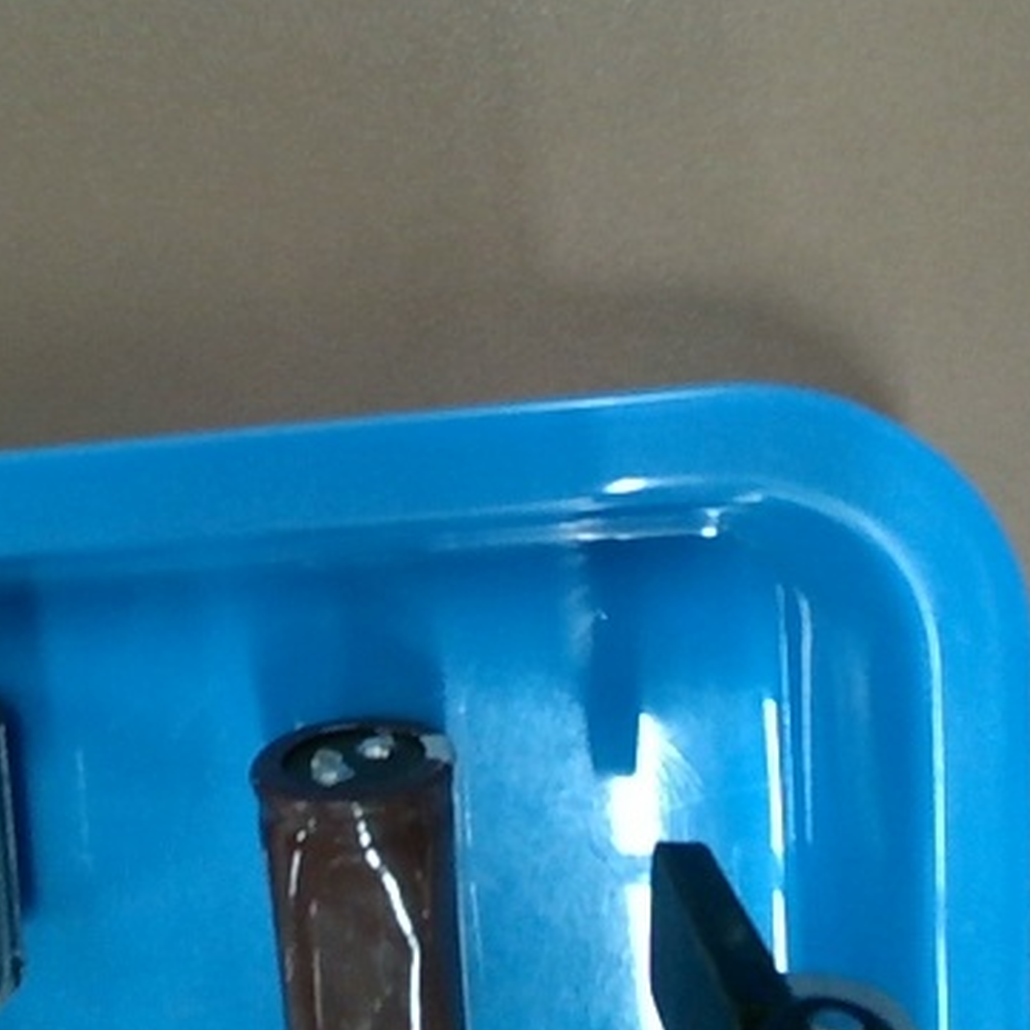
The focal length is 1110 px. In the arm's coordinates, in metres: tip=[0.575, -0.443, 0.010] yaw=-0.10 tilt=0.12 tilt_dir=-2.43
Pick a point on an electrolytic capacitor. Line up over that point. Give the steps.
Electrolytic capacitor: at (378, 942)
Where the gripper would land: (324, 901)
Offset right in the image ≈ 0.009 m
Offset up in the image ≈ 0.004 m
Image right, in the arm's axes = (cos(yaw), sin(yaw)) = (cos(-0.10), sin(-0.10)) = (0.995, -0.100)
Image up, in the arm's axes = (-sin(yaw), cos(yaw)) = (0.100, 0.995)
Move = offset right · image right + offset up · image up = 0.009 · (0.995, -0.100) + 0.004 · (0.100, 0.995) = (0.009, 0.003) m
Goal = tip + move = (0.575, -0.443) + (0.009, 0.003) = (0.584, -0.440) m
Length of the move = √(0.009² + 0.003²) = 0.009 m
Lined up before moving (within 0.02 m)? 0.009 < 0.02, so yes
